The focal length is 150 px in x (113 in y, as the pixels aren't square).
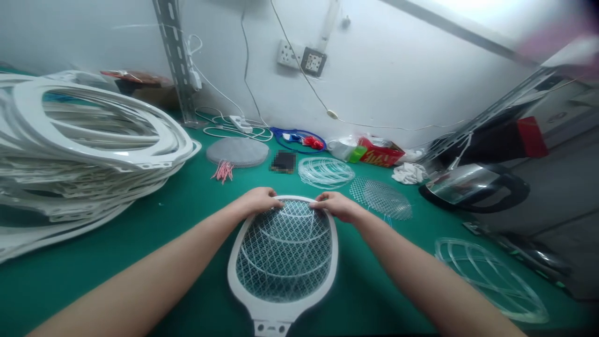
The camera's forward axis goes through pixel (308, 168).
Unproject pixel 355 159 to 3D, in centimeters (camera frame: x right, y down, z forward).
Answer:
(21.5, -5.4, 67.7)

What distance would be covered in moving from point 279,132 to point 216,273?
0.66 m

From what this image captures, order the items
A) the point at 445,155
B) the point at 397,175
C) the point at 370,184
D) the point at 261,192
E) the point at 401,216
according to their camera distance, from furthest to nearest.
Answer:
the point at 445,155, the point at 397,175, the point at 370,184, the point at 401,216, the point at 261,192

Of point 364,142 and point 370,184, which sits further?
point 364,142

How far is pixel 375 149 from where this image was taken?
2.226 ft

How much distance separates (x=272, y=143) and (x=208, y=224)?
0.48 meters

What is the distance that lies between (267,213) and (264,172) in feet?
0.62

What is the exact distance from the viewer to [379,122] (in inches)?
26.85

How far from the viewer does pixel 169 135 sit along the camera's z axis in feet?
1.04

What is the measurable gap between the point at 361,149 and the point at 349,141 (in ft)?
0.25

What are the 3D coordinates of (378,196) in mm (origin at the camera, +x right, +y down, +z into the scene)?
(239, 129, 507)

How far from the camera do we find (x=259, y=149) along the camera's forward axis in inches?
20.67

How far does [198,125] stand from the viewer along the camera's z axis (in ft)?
1.89

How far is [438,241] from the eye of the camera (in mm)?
389

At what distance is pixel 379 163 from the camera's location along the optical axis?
75.3 centimetres

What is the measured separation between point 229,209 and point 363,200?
391 mm

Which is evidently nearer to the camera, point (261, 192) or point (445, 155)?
point (261, 192)

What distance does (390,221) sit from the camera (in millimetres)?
422

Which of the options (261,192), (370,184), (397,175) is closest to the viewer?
(261,192)

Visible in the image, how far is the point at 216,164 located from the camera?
1.331 feet

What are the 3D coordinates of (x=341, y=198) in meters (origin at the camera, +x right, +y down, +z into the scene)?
(0.066, 0.081, 0.298)

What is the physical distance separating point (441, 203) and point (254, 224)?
2.237ft

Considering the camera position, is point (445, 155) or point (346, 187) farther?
point (445, 155)
